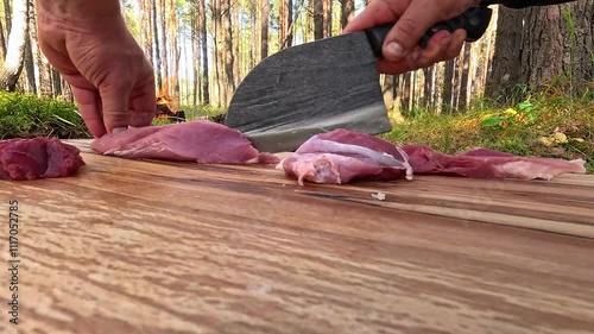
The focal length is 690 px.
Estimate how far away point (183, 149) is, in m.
0.663
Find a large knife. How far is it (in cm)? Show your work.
Position in the image: (324, 86)
Opposite edges: (229, 126), (491, 12)
Apparent size = √((491 − 229)² + (126 − 12)²) = 286 px
Actual size ≈ 27.6 cm
Distance from the camera = focal length × actual size / apparent size = 690 × 27.6 / 286 = 66.6 cm
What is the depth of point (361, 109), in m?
0.664
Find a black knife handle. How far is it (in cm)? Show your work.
Position in the image: (460, 21)
Opposite edges: (370, 41), (490, 19)
Apparent size = √((490 − 370)² + (41 − 19)²) = 122 px
Actual size ≈ 12.4 cm
Distance from the camera = focal length × actual size / apparent size = 690 × 12.4 / 122 = 70.1 cm
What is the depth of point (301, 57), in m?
0.665
